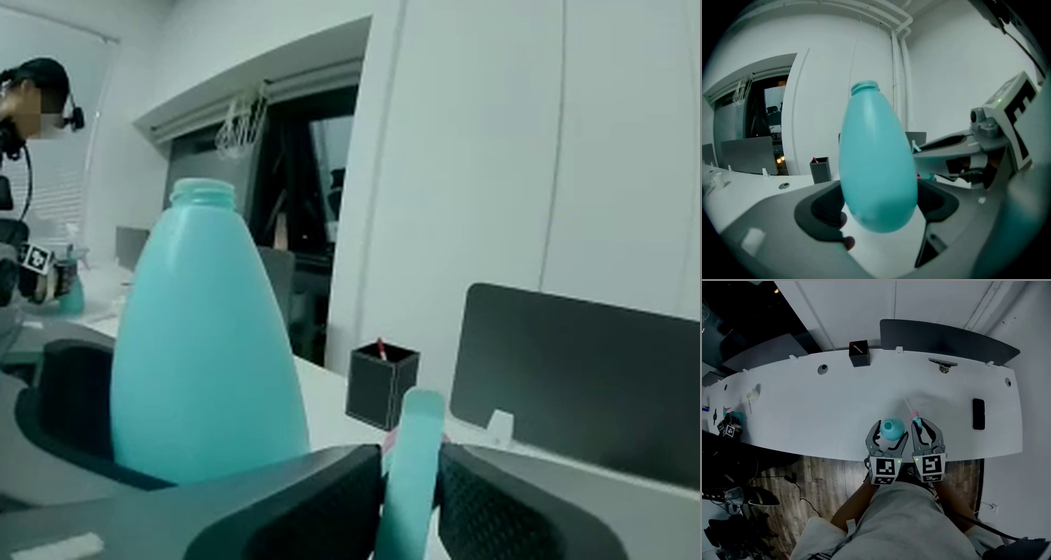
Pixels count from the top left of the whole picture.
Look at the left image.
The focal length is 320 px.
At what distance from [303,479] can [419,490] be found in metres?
0.042

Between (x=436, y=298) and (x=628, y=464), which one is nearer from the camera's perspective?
(x=628, y=464)

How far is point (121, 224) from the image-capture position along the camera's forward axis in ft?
7.123

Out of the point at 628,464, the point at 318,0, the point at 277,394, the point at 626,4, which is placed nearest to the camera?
the point at 277,394

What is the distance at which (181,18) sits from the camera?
5.679ft

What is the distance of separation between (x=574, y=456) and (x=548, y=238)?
0.437 m

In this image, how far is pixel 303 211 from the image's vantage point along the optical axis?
1.655 m

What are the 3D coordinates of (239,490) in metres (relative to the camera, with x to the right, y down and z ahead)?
(-0.028, 0.051, 0.071)

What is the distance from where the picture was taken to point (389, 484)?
0.320 feet

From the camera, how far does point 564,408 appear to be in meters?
0.381

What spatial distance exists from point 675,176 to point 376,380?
71.0 centimetres

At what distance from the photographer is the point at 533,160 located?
61.1 cm

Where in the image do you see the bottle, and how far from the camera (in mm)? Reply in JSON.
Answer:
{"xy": [202, 348], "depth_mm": 102}

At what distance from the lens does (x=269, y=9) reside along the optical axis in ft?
3.808

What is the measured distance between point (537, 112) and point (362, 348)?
636 mm

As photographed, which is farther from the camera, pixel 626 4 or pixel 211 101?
pixel 211 101

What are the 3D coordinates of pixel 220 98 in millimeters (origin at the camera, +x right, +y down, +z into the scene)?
(-713, -950, 1570)

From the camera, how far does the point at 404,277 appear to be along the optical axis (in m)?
0.815
